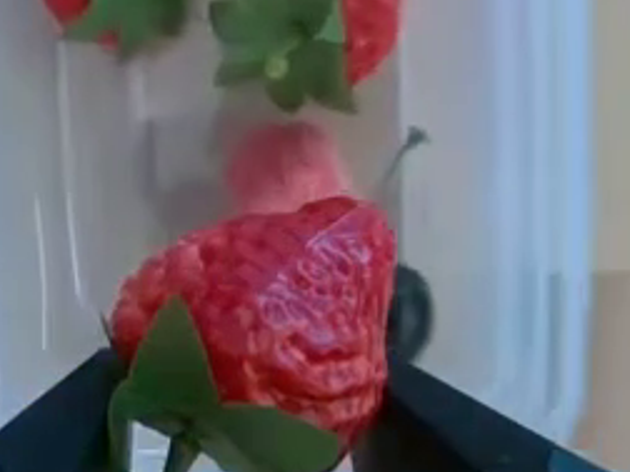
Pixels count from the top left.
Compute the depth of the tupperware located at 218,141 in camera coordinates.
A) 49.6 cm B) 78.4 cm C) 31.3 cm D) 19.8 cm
D
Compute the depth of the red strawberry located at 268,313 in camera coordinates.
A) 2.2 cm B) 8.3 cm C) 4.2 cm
B
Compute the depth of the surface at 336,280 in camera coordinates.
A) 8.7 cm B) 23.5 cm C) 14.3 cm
A
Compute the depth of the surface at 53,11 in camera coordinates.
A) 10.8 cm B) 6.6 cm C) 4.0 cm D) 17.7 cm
D
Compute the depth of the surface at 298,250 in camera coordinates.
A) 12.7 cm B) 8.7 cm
B
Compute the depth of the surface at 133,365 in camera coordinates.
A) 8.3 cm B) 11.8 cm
A
